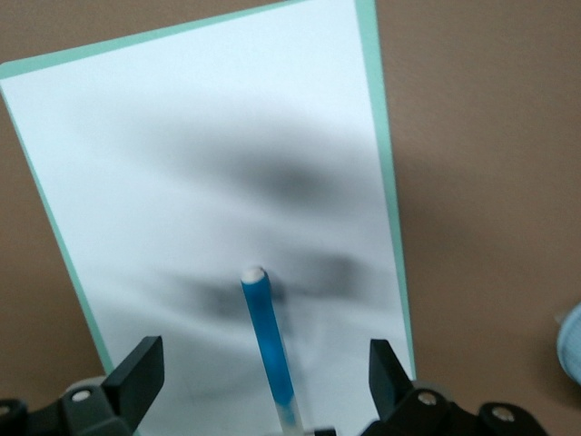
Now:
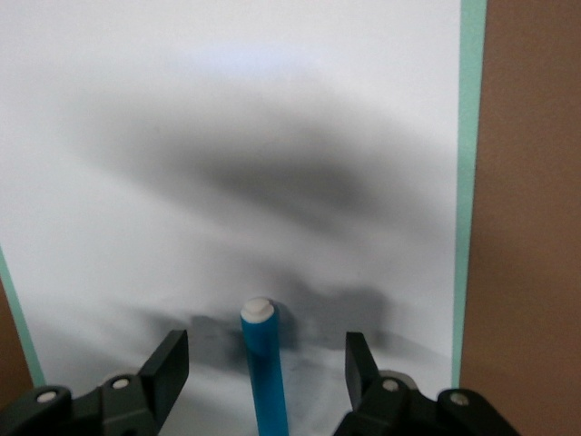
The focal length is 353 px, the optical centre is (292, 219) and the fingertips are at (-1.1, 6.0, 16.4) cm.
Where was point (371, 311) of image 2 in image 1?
[339, 270]
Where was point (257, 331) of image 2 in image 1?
[254, 291]
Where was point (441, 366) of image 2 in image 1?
[394, 308]
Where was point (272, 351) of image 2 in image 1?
[268, 309]
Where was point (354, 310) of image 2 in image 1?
[326, 269]
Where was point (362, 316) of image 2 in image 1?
[332, 274]
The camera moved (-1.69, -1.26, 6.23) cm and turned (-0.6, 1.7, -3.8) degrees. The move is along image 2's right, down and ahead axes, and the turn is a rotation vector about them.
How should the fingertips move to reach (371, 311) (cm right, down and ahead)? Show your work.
Same point in image 1: (339, 270)
Lens distortion: small
Corrected for the turn = (339, 270) rotated by (0.6, -1.7, 3.8) degrees = (325, 269)
Parallax in x = 325 - 371 = -46 px
Pixels from centre = 325 - 292 = 33 px
Depth = (focal length × move right - pixels from centre × move ahead) / parallax = (353 × (-1.69) - 33 × 6.23) / (-46) = (-596.57 - 205.59) / (-46) = -802.16 / (-46) = 17.4 cm
Right of the camera = (x - centre x) × depth / focal length = (371 - 292) × 17.4 / 353 = 3.9 cm
Down from the camera = (y - centre y) × depth / focal length = (311 - 219) × 17.4 / 353 = 4.5 cm
From the fingertips = (right, down, depth) - fingertips = (3.9, 4.5, 17.4) - (-1.1, 6.0, 16.4) = (5.0, -1.5, 1.0) cm
Would the fingertips close on that exact spot? no
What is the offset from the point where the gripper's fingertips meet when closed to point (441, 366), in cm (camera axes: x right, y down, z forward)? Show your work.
Same point in image 1: (394, 308)
Lens distortion: small
Corrected for the turn = (394, 308) rotated by (0.6, -1.7, 3.8) degrees = (377, 310)
Parallax in x = 377 - 441 = -64 px
Pixels from centre = 377 - 292 = 85 px
Depth = (focal length × move right - pixels from centre × move ahead) / parallax = (353 × (-1.69) - 85 × 6.23) / (-64) = (-596.57 - 529.55) / (-64) = -1126.12 / (-64) = 17.6 cm
Right of the camera ≈ 7.6 cm
Down from the camera ≈ 7.5 cm
From the fingertips = (right, down, depth) - fingertips = (7.6, 7.5, 17.6) - (-1.1, 6.0, 16.4) = (8.7, 1.5, 1.2) cm
Would the fingertips close on that exact spot? no
